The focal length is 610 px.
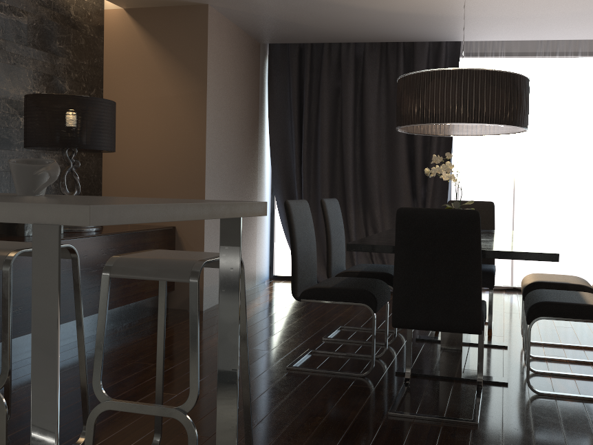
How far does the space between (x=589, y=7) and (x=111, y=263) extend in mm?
4177

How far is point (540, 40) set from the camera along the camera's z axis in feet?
19.7

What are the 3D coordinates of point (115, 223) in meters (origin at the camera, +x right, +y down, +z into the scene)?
(-0.36, 0.00, 1.27)

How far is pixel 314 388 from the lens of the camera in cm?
318

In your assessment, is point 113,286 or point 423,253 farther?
point 113,286

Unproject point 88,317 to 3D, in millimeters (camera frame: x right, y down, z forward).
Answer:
(-1385, 636, 4238)

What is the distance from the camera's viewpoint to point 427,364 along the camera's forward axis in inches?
141

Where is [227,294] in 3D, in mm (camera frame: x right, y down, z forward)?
(-200, 210, 1805)

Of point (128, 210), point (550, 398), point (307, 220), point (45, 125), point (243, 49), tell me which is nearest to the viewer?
point (128, 210)

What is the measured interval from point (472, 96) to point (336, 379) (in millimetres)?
1718

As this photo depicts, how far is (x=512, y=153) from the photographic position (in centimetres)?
609

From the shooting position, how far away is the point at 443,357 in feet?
10.9

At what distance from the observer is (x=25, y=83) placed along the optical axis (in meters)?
4.51

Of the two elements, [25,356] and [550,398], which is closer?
[550,398]

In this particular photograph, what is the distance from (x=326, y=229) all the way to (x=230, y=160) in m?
1.75

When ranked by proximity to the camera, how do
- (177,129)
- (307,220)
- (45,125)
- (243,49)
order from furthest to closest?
1. (243,49)
2. (177,129)
3. (45,125)
4. (307,220)

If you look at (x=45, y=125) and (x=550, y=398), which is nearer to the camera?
(x=550, y=398)

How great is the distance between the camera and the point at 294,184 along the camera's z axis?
661 centimetres

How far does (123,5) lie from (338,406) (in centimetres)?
384

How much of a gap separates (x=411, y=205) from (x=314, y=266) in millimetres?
2765

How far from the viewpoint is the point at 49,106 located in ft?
13.8

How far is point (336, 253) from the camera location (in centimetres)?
422

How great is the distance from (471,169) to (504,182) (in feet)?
1.20
